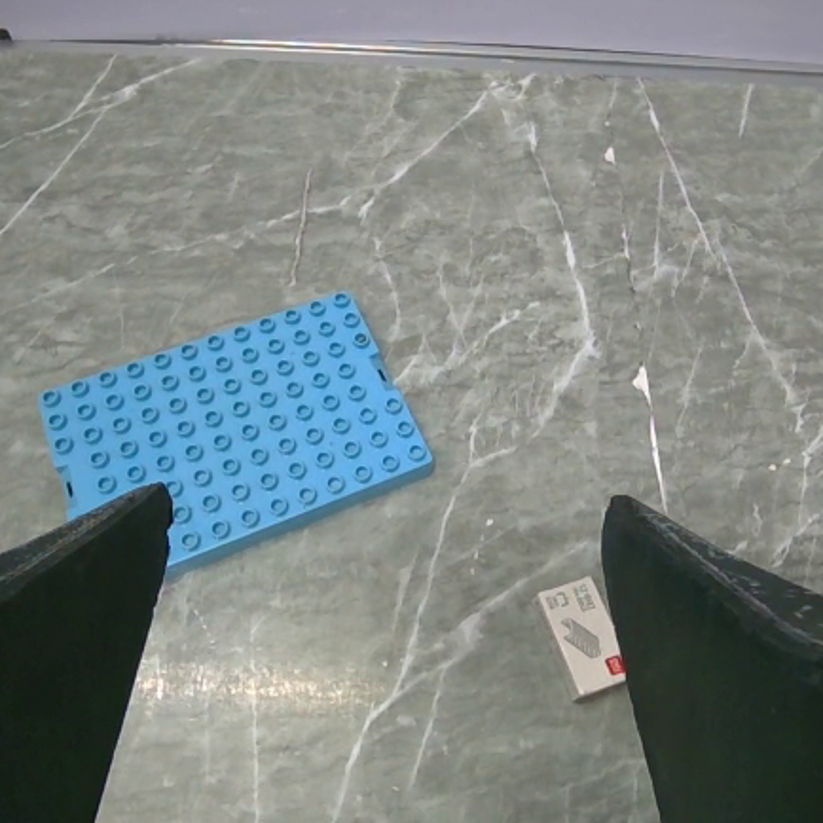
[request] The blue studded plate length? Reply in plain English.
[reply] 18.8 centimeters end to end.
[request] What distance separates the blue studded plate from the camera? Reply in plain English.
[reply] Maybe 41.8 centimeters.
